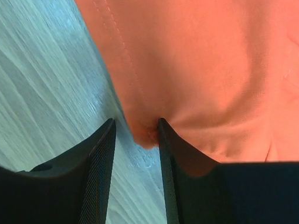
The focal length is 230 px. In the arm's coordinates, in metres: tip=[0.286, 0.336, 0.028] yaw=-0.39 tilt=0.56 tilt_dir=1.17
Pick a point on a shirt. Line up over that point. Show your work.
Shirt: at (201, 39)
Spot straight below the gripper: (136, 121)
Error right in the image ≈ 0.037 m
Error up in the image ≈ 0.053 m
Image right, in the arm's axes = (cos(yaw), sin(yaw)) = (cos(-0.39), sin(-0.39)) = (0.925, -0.380)
Image up, in the arm's axes = (-sin(yaw), cos(yaw)) = (0.380, 0.925)
Move = error right × image right + error up × image up = 0.037 × (0.925, -0.380) + 0.053 × (0.380, 0.925) = (0.054, 0.035) m
Goal = tip + move = (0.286, 0.336) + (0.054, 0.035) = (0.340, 0.371) m
Distance to move = √(0.054² + 0.035²) = 0.064 m
Lined up already (within 0.02 m)? 0.064 ≥ 0.02, so no
